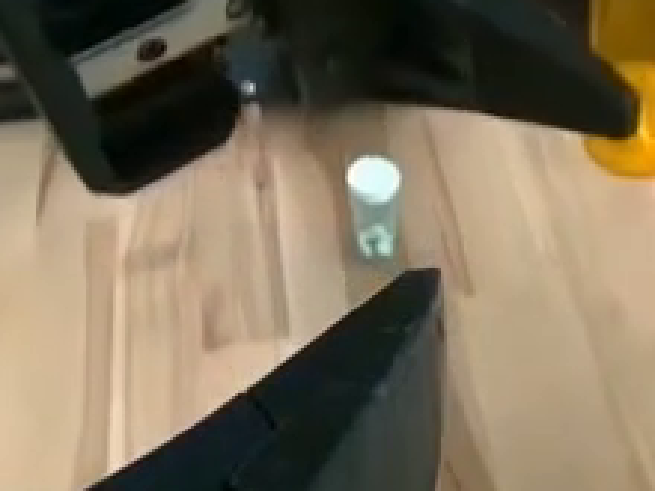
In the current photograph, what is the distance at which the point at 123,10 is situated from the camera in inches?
7.42

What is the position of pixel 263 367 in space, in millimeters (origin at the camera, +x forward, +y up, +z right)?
(507, -60, -29)

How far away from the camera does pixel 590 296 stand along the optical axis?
518 mm

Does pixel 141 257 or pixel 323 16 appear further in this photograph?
pixel 141 257

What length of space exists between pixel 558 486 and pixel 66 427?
0.764ft

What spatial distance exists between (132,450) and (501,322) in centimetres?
18.9

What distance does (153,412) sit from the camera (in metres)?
0.498

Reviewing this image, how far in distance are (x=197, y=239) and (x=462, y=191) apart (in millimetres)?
151

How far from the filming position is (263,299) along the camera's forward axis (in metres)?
0.533

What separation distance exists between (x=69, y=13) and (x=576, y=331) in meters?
0.377

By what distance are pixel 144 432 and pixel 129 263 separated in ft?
0.332

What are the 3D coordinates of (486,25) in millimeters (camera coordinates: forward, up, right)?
(177, 41, 30)

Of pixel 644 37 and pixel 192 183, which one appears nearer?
pixel 644 37

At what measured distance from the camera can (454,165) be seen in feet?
1.905

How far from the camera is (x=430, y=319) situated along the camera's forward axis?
93mm

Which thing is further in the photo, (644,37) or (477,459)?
(477,459)

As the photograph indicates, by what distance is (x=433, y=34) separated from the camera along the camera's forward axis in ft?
0.608

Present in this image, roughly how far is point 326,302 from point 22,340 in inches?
5.89

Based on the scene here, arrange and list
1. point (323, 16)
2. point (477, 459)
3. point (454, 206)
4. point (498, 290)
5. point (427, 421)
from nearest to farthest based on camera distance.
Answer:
1. point (427, 421)
2. point (323, 16)
3. point (477, 459)
4. point (498, 290)
5. point (454, 206)

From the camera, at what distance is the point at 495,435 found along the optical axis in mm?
475

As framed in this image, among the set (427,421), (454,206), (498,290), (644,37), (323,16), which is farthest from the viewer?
(454,206)

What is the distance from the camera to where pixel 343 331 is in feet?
0.297

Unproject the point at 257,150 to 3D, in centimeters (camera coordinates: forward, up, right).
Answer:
(59.6, 5.8, -3.9)
